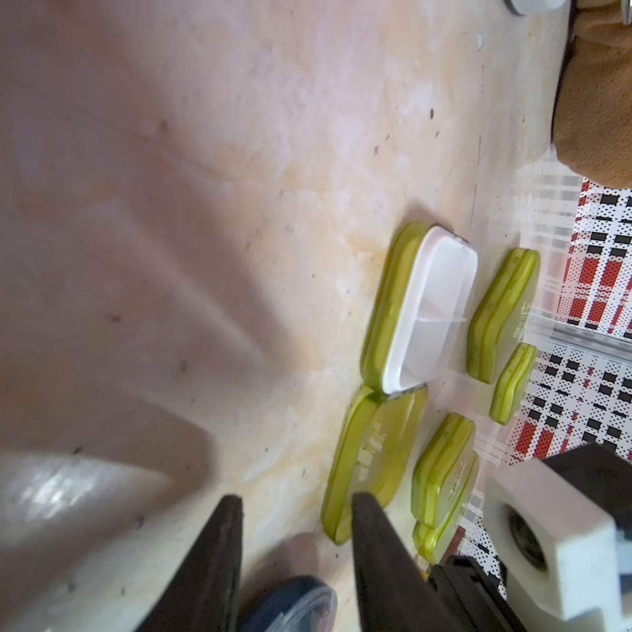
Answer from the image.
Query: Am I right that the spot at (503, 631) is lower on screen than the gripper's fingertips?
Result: yes
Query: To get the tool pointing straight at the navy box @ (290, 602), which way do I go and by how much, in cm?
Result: 0.1 cm left, 6.9 cm down
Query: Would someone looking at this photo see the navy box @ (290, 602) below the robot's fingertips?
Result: yes
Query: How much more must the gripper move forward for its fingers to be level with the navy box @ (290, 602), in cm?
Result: ~1.3 cm
